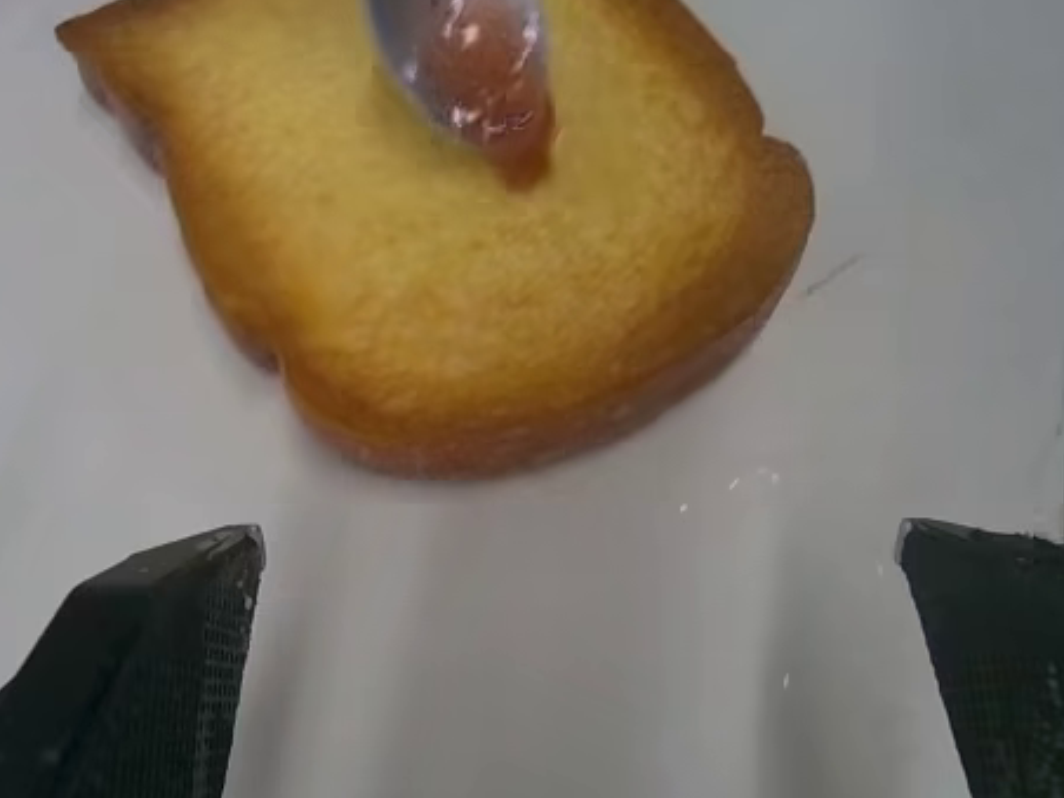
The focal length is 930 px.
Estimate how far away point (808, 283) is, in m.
0.17
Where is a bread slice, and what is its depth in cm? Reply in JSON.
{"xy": [460, 257], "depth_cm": 15.4}
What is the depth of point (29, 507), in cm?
16.1
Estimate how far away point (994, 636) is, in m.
0.08
